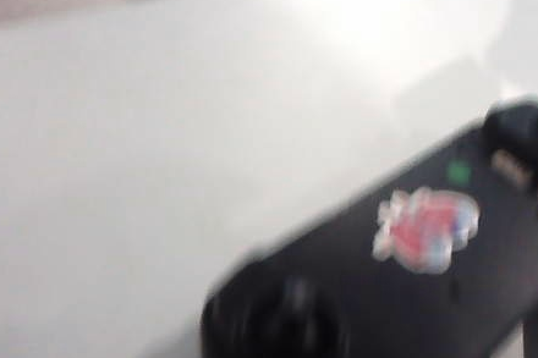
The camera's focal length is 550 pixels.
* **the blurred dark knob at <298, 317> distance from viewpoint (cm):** 16.4
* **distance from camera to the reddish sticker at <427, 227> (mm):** 219
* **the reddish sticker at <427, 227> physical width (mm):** 40
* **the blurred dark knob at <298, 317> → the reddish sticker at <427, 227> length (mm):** 77
